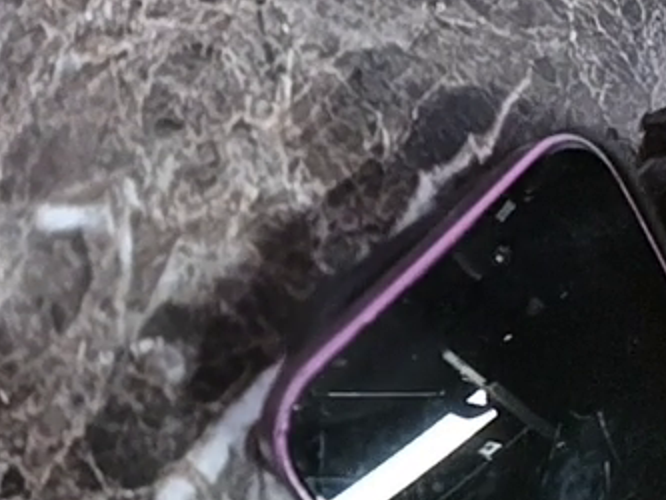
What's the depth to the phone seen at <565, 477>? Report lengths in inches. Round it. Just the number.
4

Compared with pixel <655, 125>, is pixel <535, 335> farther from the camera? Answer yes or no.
no

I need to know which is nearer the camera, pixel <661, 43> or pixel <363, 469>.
pixel <363, 469>

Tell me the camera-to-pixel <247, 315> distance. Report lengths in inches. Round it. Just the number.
4

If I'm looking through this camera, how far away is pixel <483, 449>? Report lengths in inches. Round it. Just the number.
4

